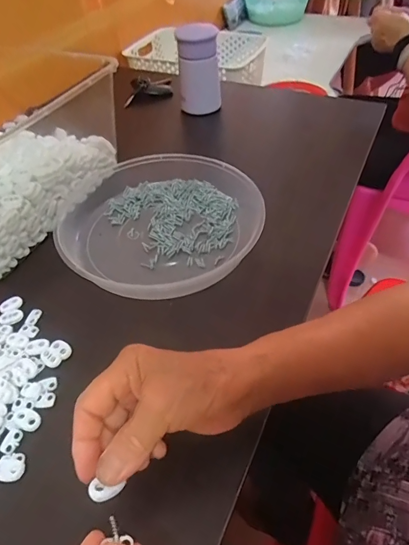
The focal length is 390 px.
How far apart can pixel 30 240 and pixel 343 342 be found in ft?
1.195

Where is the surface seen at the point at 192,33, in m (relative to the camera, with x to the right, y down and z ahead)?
(-0.020, -0.384, 0.627)

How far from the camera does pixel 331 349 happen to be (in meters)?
0.274

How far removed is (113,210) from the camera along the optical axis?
509 mm

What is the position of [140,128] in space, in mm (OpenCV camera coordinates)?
(-125, -281, 764)

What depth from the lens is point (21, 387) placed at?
0.339 meters

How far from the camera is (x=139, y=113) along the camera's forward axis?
29.53 inches

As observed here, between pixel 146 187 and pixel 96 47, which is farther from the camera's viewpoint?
pixel 96 47

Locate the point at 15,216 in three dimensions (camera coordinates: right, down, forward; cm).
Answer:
(-20.3, -6.0, 41.8)

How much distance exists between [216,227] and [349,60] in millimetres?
1566

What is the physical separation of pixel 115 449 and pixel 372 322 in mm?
202

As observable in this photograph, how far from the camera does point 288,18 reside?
1418 millimetres

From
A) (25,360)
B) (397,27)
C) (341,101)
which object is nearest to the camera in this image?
(25,360)

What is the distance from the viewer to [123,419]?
271 millimetres

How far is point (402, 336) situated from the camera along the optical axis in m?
0.286

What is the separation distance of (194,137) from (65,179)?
1.267 ft

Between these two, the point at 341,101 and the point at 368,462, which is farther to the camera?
the point at 341,101

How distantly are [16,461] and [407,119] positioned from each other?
1177mm

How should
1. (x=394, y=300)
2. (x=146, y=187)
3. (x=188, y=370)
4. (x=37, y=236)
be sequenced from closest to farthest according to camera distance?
(x=188, y=370)
(x=394, y=300)
(x=37, y=236)
(x=146, y=187)

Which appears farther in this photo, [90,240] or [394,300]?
[90,240]

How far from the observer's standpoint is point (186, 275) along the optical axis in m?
0.428

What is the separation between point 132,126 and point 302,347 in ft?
2.064

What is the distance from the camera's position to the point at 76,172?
0.493 m
